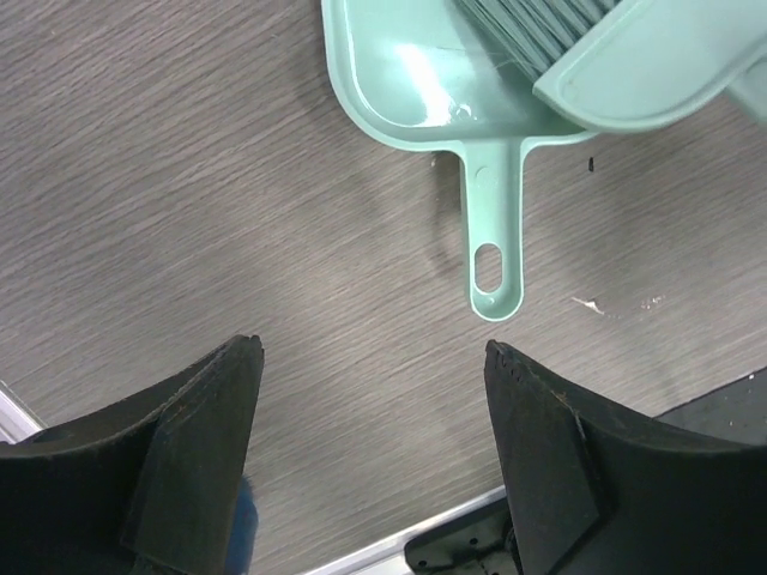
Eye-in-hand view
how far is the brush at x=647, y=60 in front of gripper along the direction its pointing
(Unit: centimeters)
10.3 centimeters
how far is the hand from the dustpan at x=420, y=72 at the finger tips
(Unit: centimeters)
14.1 centimeters
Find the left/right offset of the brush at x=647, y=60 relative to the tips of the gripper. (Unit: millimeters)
right: 107 millimeters
